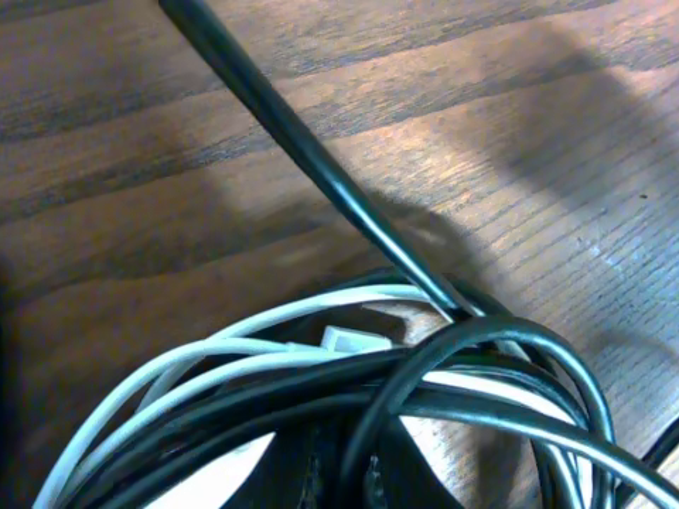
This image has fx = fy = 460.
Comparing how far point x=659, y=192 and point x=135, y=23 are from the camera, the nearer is point x=135, y=23.
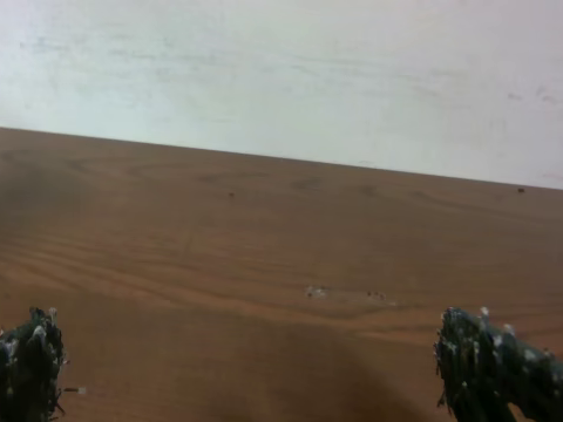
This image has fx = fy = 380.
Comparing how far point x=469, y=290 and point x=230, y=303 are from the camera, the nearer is point x=230, y=303.
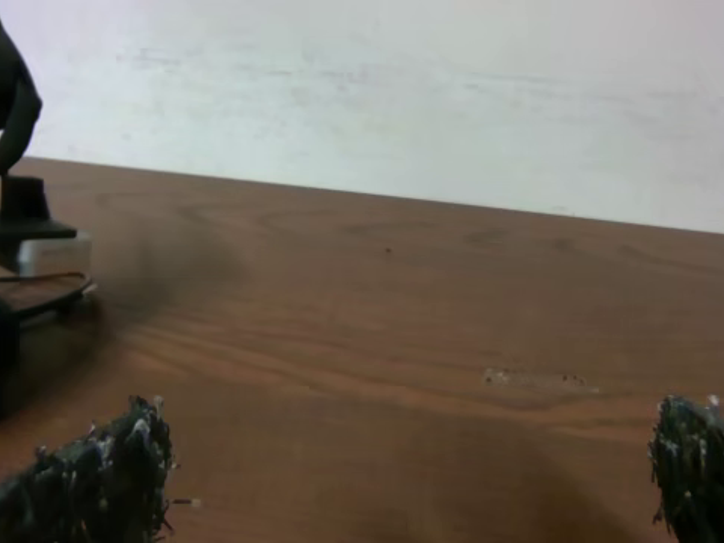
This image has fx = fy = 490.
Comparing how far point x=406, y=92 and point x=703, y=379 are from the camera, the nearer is point x=703, y=379.
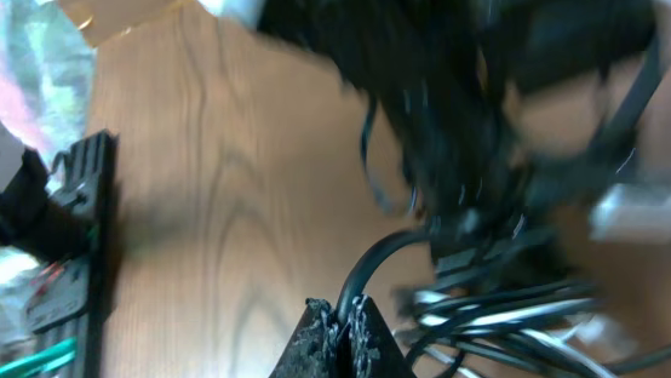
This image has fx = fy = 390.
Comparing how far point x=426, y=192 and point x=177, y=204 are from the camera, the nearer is point x=426, y=192.
